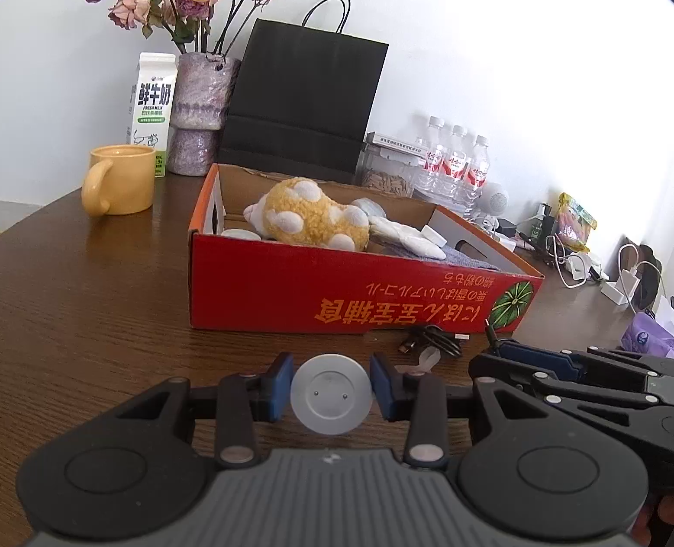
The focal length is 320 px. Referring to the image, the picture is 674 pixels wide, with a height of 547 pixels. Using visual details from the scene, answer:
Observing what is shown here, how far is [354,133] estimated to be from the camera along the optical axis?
547 mm

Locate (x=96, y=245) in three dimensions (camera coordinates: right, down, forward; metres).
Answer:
(-0.244, -0.030, 0.262)

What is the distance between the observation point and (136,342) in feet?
0.579

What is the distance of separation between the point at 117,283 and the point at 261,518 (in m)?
0.249

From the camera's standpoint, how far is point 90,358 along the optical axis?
0.495ft

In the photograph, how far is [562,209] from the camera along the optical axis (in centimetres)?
74.7

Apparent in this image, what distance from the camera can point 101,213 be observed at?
0.983 feet

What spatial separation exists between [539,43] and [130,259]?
3.215ft

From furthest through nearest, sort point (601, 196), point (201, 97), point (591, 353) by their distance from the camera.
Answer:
1. point (601, 196)
2. point (201, 97)
3. point (591, 353)

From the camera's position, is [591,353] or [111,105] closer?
[591,353]

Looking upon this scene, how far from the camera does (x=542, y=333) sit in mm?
336

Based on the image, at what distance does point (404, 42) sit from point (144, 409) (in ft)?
2.492

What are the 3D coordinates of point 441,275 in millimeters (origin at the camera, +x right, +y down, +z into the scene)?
(79, 1, 237)

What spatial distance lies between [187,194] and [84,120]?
1.519 feet

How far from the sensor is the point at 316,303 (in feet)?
0.713

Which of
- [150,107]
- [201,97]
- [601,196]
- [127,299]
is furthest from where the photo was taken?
[601,196]

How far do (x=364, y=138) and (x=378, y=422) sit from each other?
0.515 metres

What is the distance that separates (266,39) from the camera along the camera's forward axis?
1.508 feet

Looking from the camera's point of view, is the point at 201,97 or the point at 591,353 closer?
the point at 591,353

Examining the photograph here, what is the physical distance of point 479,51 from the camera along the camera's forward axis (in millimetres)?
575

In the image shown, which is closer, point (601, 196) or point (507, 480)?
point (507, 480)

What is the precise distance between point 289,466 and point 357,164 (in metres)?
0.612

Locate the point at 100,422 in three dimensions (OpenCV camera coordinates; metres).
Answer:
(-0.058, 0.036, 0.057)
